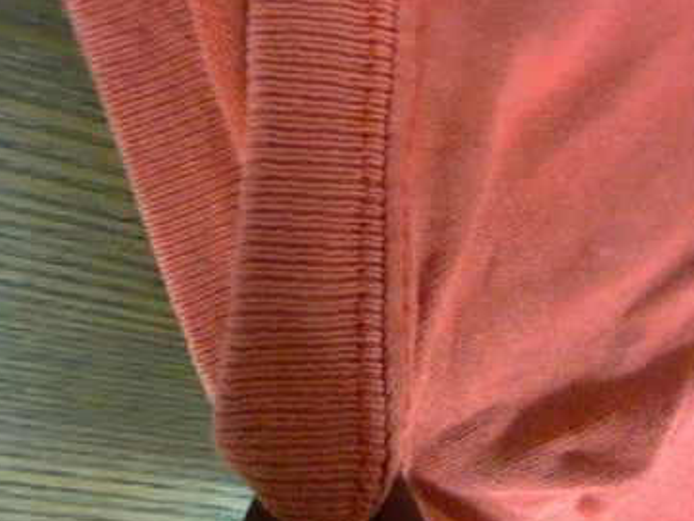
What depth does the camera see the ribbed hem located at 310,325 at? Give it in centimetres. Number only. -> 8.0
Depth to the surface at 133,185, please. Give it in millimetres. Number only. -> 78
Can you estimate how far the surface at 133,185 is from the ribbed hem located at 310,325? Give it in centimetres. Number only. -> 2.9
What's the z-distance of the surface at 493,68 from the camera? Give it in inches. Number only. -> 3.3
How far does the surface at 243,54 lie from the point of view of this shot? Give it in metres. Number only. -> 0.075
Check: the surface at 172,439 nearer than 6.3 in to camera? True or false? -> True
